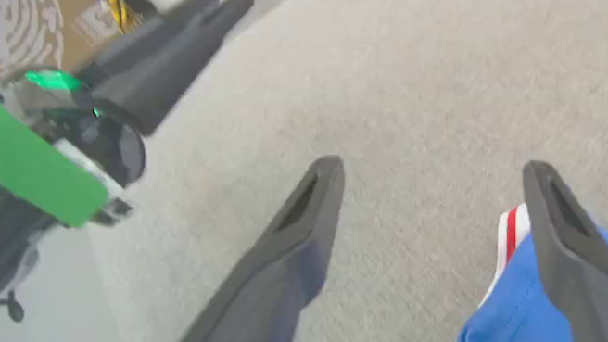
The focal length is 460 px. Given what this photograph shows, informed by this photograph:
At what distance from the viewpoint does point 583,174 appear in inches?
8.17

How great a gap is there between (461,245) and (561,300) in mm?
154

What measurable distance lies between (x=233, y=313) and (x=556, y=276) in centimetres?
5.6

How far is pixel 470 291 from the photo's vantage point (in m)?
0.213

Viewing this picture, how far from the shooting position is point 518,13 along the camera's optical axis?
29.5 centimetres

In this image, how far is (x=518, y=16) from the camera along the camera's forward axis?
292 mm

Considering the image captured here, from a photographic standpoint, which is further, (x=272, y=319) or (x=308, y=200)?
(x=308, y=200)

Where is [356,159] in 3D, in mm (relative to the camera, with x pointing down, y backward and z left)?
(-7, -297, -34)

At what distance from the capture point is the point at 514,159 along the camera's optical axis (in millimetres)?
233

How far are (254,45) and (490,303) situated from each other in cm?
33.4

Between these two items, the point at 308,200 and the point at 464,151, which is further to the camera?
the point at 464,151

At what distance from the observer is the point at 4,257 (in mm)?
232

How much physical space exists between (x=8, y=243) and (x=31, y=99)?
6.5cm

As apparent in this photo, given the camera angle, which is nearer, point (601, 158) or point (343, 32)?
point (601, 158)

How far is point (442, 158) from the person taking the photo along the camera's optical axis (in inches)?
10.24

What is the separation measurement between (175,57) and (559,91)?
0.209 metres

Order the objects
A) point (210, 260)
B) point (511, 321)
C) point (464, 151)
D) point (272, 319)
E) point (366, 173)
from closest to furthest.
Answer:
point (272, 319) < point (511, 321) < point (464, 151) < point (366, 173) < point (210, 260)

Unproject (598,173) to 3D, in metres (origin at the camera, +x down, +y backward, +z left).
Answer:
(0.003, -0.204, -0.145)

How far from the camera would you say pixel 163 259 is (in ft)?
1.179

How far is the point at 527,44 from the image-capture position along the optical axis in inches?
10.77

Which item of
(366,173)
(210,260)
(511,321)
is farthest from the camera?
(210,260)

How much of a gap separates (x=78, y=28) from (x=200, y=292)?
1394 millimetres

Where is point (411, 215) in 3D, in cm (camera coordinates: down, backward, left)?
(2.5, -25.2, -6.0)
